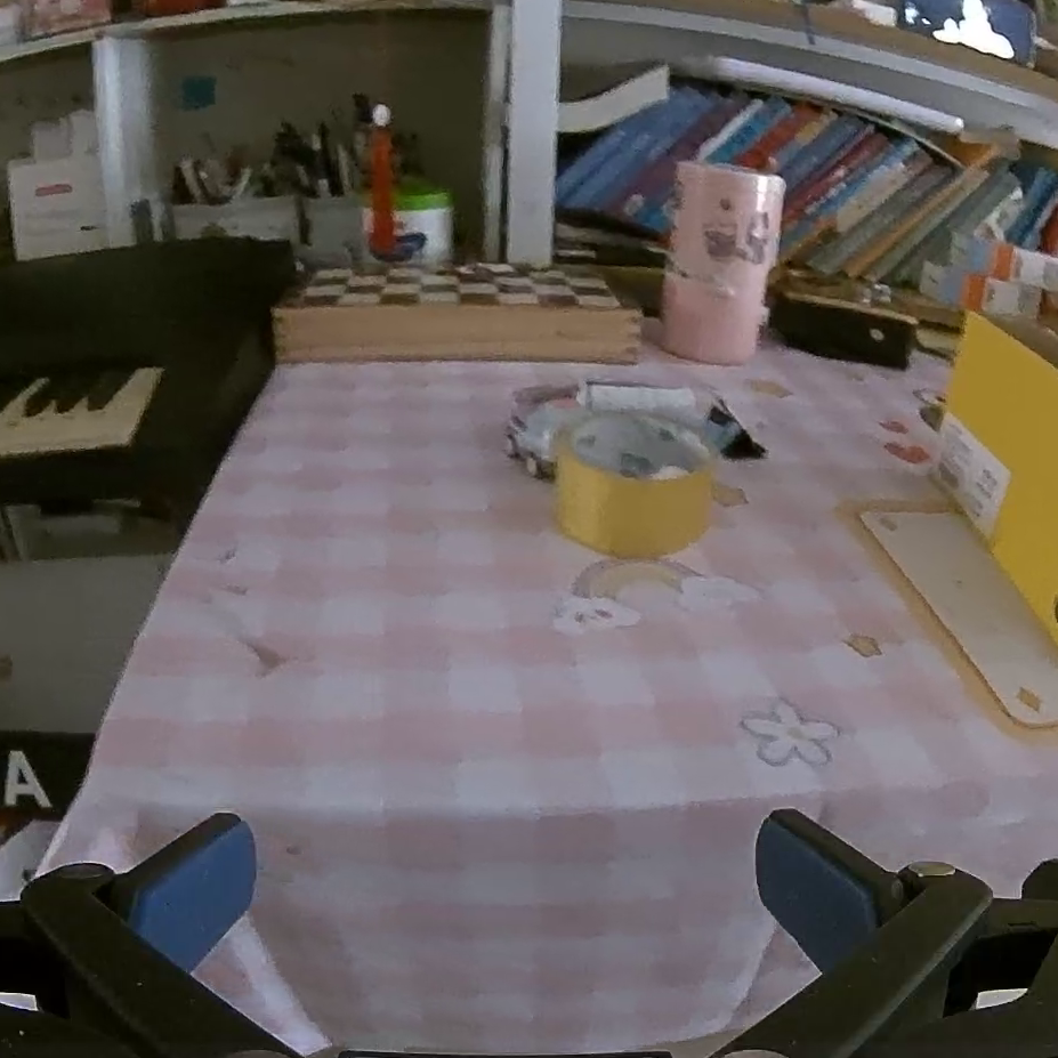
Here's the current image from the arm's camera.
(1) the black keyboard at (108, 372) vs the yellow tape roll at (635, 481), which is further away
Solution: the black keyboard
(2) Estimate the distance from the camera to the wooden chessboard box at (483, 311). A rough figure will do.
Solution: 62 cm
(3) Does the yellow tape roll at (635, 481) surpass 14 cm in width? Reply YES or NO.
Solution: NO
